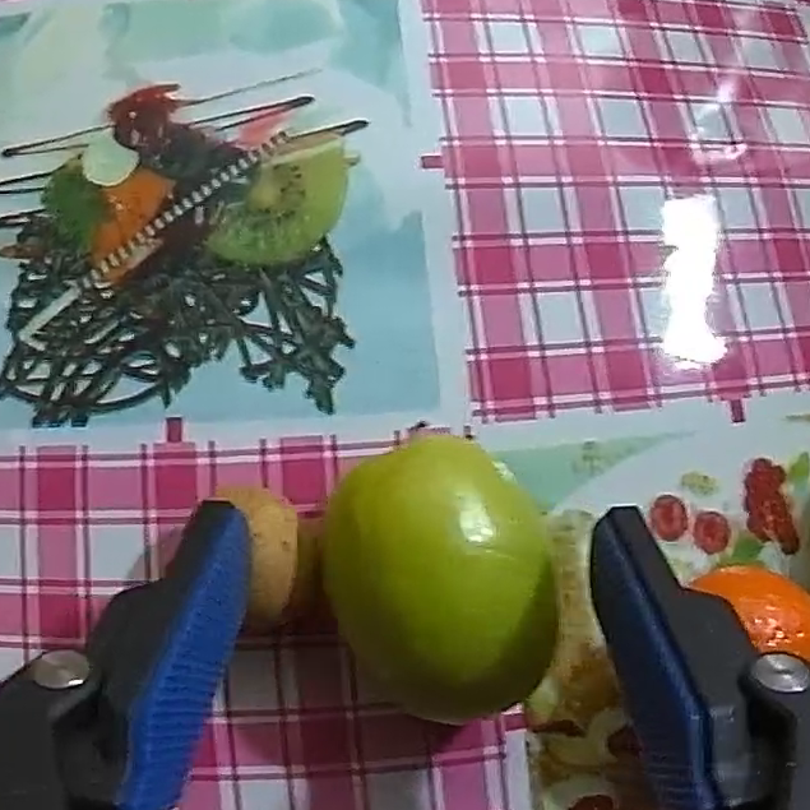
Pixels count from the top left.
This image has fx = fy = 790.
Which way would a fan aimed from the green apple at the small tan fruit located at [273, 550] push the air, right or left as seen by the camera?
left

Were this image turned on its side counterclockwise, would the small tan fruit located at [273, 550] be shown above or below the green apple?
below

